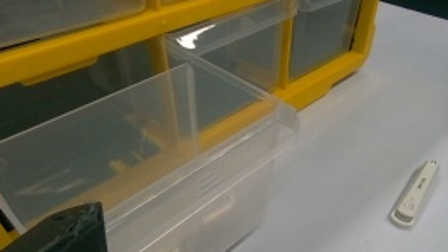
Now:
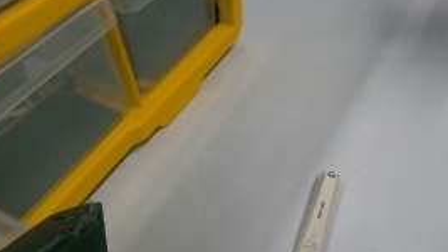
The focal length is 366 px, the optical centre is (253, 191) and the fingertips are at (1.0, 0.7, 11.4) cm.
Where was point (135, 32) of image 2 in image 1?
[299, 33]
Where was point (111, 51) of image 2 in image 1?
[281, 37]
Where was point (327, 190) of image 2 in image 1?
[428, 171]
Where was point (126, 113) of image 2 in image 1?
[273, 90]
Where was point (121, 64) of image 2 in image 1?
[284, 49]
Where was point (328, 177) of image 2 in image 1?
[430, 163]
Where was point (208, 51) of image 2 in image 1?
[339, 67]
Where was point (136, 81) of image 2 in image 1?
[289, 67]
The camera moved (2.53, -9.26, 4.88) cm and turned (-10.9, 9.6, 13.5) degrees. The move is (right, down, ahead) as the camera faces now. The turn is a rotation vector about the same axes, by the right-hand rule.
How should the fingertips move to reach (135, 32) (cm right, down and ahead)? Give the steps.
Match in image 1: (299, 33)
Lens distortion: small
Corrected for the turn = (299, 33) rotated by (10.9, -9.6, -13.5) degrees = (188, -58)
Disparity in y = -58 - 32 = -90 px
Pixels from centre = -58 - 191 = -249 px
Depth = (focal length * move down - pixels from centre * move ahead) / disparity = (366 * (-9.26) - (-249) * 4.88) / (-90) = (-3389.16 - (-1215.12)) / (-90) = -2174.04 / (-90) = 24.2 cm
Right of the camera ~ -7.9 cm
Down from the camera ~ -10.6 cm
Offset = (right, down, depth) - fingertips = (-7.9, -10.6, 24.2) - (1.0, 0.7, 11.4) = (-8.9, -11.3, 12.8) cm
If I closed now, would that point be between the fingertips? no
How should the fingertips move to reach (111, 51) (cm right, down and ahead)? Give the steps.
Match in image 1: (281, 37)
Lens distortion: small
Corrected for the turn = (281, 37) rotated by (10.9, -9.6, -13.5) degrees = (169, -50)
Disparity in y = -50 - 51 = -101 px
Pixels from centre = -50 - 191 = -241 px
Depth = (focal length * move down - pixels from centre * move ahead) / disparity = (366 * (-9.26) - (-241) * 4.88) / (-101) = (-3389.16 - (-1176.08)) / (-101) = -2213.08 / (-101) = 21.9 cm
Right of the camera ~ -8.6 cm
Down from the camera ~ -8.5 cm
Offset = (right, down, depth) - fingertips = (-8.6, -8.5, 21.9) - (1.0, 0.7, 11.4) = (-9.6, -9.2, 10.5) cm
If I closed now, would that point be between the fingertips? no
